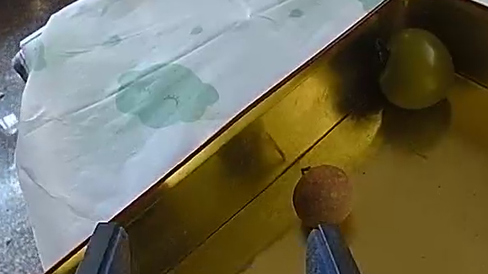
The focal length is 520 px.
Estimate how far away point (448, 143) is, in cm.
22.2
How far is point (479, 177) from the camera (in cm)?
20.5
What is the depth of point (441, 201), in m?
0.204
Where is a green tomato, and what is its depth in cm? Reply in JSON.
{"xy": [418, 74], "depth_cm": 22.5}
